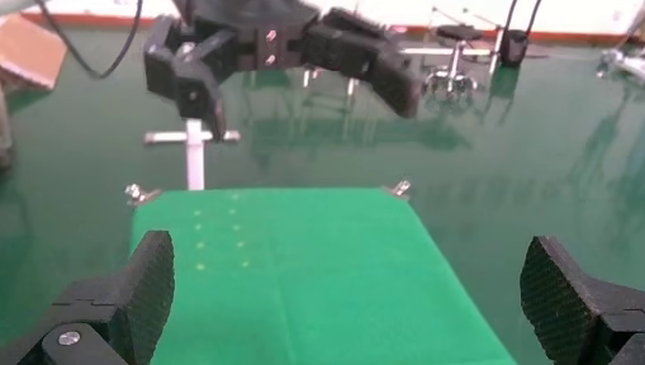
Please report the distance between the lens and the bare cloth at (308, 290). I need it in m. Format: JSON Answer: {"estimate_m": 0.91}
